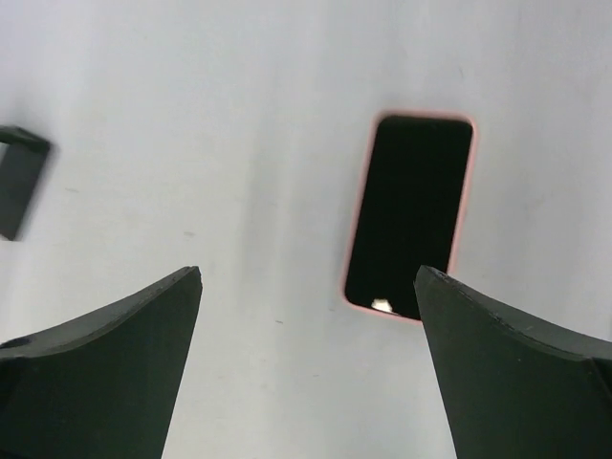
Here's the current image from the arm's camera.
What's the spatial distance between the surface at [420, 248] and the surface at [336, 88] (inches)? approx. 5.8 inches
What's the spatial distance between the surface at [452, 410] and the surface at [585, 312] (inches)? approx. 7.3 inches
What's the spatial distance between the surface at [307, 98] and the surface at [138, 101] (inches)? approx. 7.0 inches
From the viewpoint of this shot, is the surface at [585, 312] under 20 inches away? yes
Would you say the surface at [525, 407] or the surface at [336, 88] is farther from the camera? the surface at [336, 88]
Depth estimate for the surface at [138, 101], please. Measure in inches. approx. 14.5 inches
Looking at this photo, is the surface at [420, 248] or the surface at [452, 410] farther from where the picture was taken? the surface at [420, 248]
